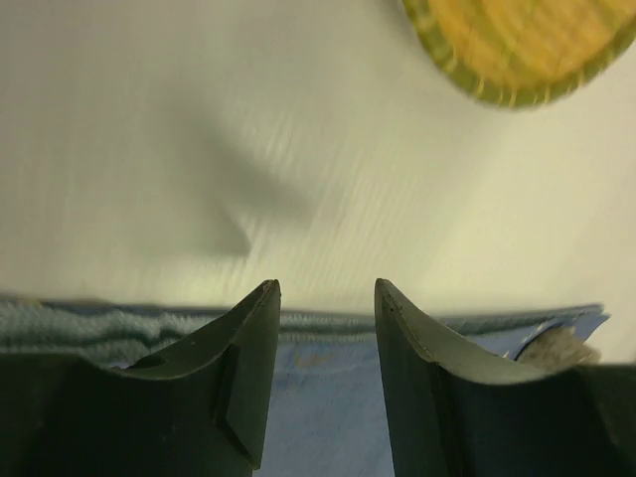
Q: What is the distance between the camera and the spot at 220,398? Give it in millimeters.
A: 72 mm
Q: Tell me: the spot at 397,186 or the spot at 107,298, which is nearer the camera?
A: the spot at 107,298
Q: depth from camera for the spot at 28,327
Give it in millimeters.
A: 124 mm
